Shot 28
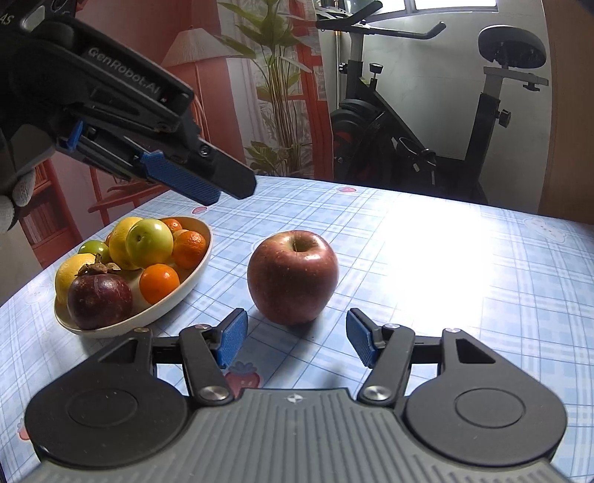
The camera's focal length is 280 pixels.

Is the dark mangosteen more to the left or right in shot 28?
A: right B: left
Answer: B: left
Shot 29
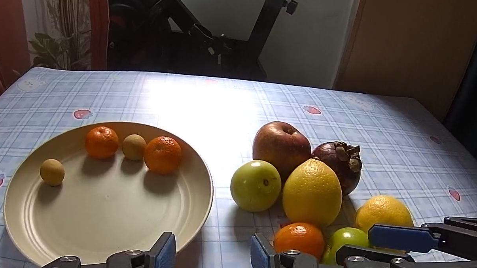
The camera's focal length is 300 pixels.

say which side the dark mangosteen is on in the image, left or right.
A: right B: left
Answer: A: right
